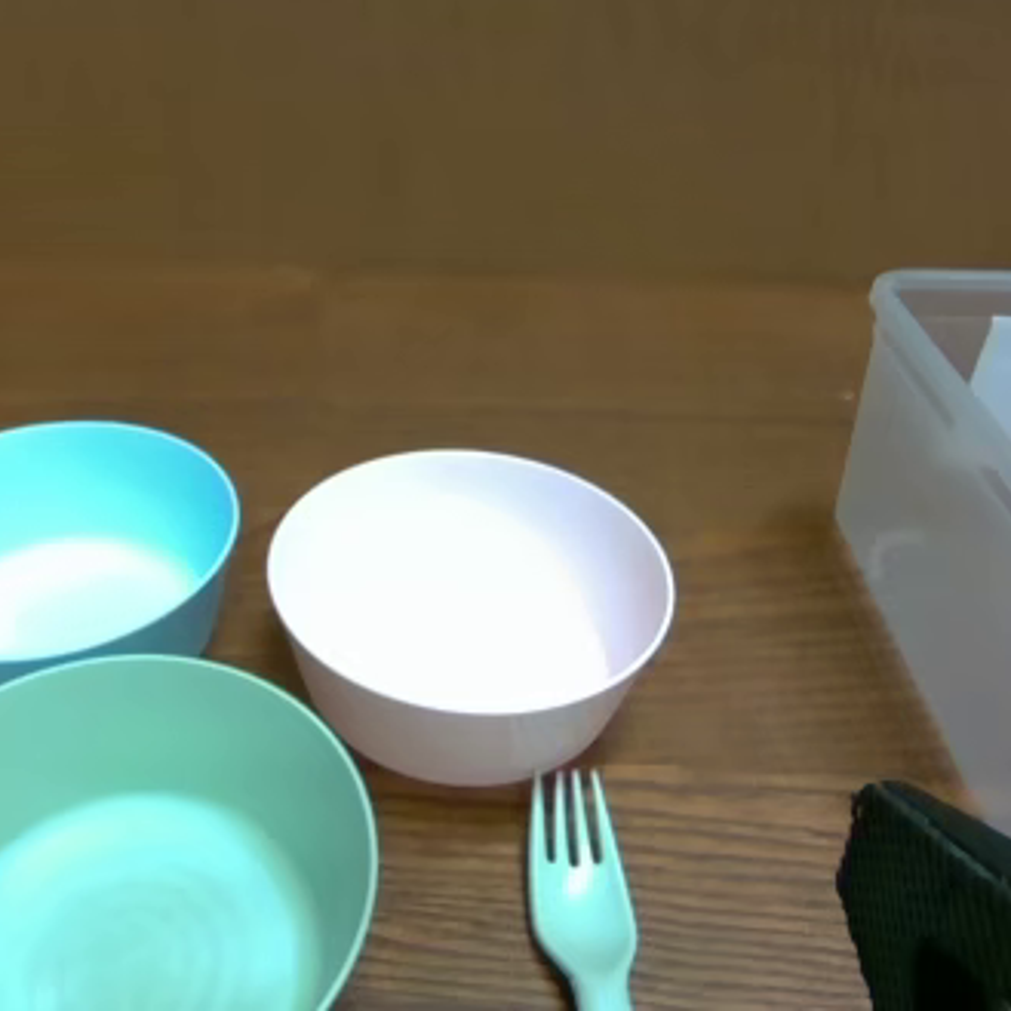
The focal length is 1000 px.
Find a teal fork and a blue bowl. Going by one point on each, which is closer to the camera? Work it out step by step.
Teal fork: pixel (582, 898), depth ≈ 24.7 cm
Blue bowl: pixel (35, 554), depth ≈ 36.0 cm
Comparison: 24.7 < 36.0
Closer: teal fork
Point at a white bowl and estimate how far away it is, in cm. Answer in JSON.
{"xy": [471, 579], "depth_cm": 34.4}
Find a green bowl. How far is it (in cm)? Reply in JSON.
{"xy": [124, 843], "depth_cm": 26.3}
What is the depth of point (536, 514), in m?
0.337
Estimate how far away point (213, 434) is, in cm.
44.3
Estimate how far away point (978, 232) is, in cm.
56.8
